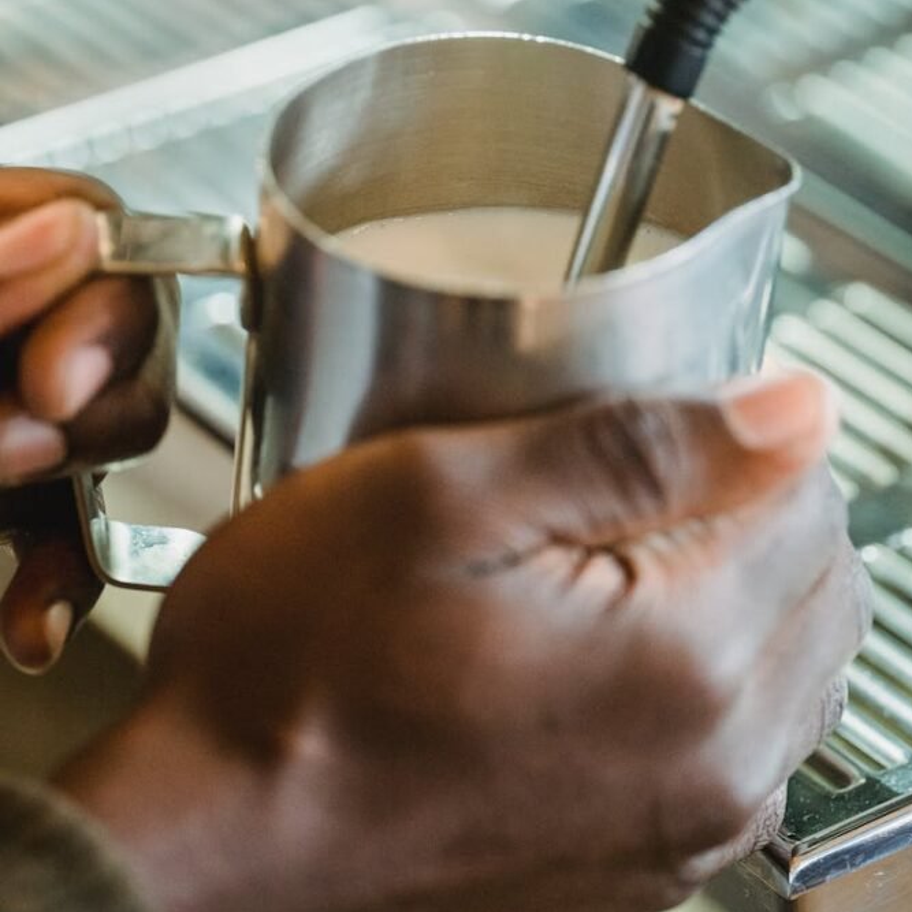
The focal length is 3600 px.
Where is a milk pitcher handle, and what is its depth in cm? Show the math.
Location: (163, 260)
Edges: (134, 584), (185, 216)
Size in the image = sqrt((185 - 134)^2 + (584 - 216)^2) = 372 px
True size: about 6.7 cm
Depth = focal length * true size / size in the image = 3600 * 6.7 / 372 = 64.8 cm
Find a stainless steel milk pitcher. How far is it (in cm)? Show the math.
Location: (456, 338)
Edges: (84, 495), (782, 160)
Size in the image = sqrt((782 - 84)^2 + (495 - 160)^2) = 774 px
True size: about 13.8 cm
Depth = focal length * true size / size in the image = 3600 * 13.8 / 774 = 64.2 cm
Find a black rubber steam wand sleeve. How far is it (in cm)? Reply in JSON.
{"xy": [703, 3], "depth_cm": 63.5}
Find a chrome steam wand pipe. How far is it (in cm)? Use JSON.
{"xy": [707, 14], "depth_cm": 63.5}
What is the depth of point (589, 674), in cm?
62.5
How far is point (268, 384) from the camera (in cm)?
65.5
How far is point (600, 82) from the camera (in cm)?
67.1
